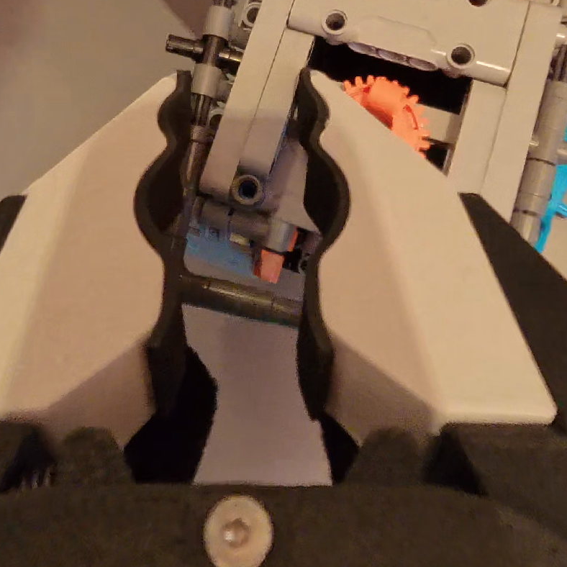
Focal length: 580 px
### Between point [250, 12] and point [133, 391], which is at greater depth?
point [250, 12]

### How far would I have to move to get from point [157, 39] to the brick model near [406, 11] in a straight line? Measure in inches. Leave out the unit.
5.8

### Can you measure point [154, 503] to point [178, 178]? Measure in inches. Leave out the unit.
2.4

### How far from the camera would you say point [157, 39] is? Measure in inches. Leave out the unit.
9.6

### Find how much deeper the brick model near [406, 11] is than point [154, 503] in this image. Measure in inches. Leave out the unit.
3.0

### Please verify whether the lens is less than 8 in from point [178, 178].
Yes

